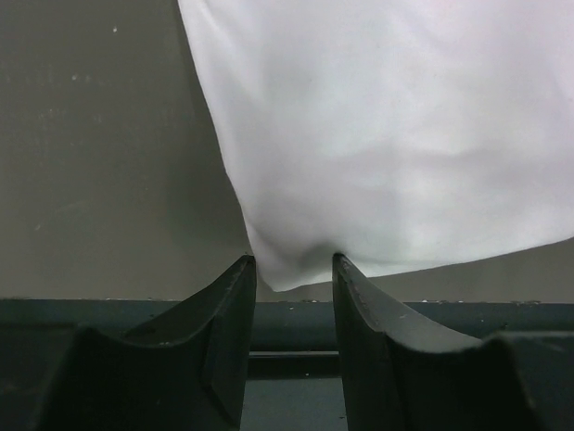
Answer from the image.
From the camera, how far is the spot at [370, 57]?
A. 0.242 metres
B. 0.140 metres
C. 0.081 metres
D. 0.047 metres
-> B. 0.140 metres
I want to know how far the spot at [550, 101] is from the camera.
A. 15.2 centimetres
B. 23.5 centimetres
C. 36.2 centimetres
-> A. 15.2 centimetres
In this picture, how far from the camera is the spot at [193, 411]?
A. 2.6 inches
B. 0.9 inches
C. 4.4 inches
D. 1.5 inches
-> A. 2.6 inches
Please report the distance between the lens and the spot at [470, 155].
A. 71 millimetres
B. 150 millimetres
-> B. 150 millimetres
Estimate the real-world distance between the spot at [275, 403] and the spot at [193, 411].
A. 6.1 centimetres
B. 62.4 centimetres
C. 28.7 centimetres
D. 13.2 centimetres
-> D. 13.2 centimetres
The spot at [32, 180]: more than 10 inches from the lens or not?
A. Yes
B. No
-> B. No
